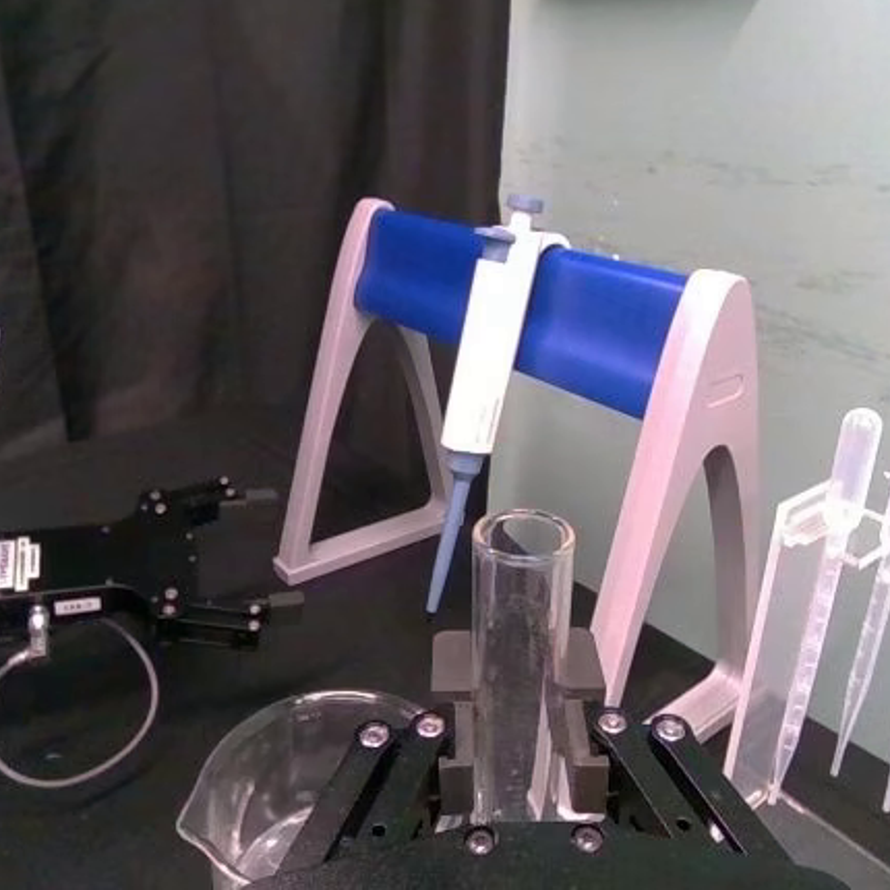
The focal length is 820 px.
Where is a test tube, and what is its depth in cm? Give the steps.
Location: (506, 601)
Edges: (472, 666), (559, 666)
Span in the image = 559 - 472 = 87 px
Real span: about 1.5 cm
Distance from the camera = focal length * real span / span in the image = 820 * 1.5 / 87 = 14.1 cm
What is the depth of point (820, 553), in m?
0.349
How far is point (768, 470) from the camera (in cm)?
81.9
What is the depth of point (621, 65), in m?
0.829
